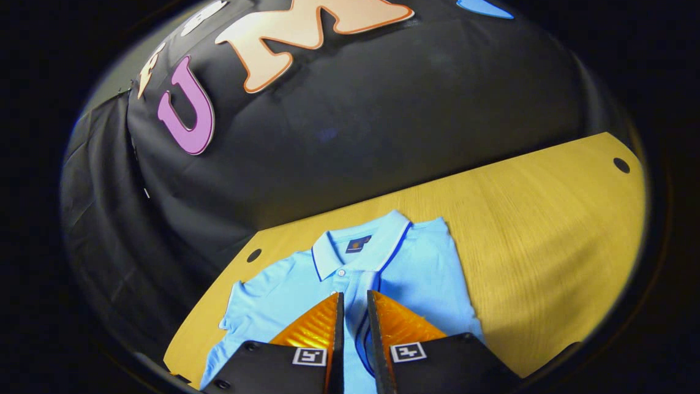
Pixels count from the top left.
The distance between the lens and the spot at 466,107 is 25.4 cm.
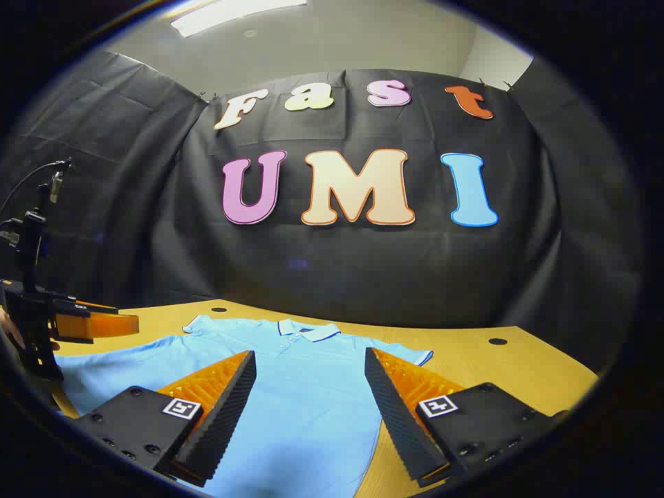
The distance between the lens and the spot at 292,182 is 73.2 cm.
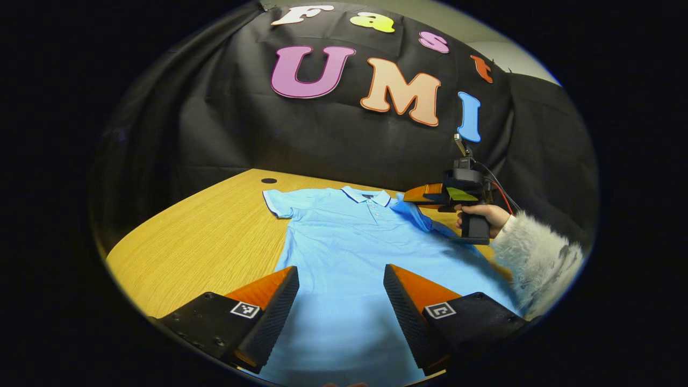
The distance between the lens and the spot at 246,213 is 31.4 cm.
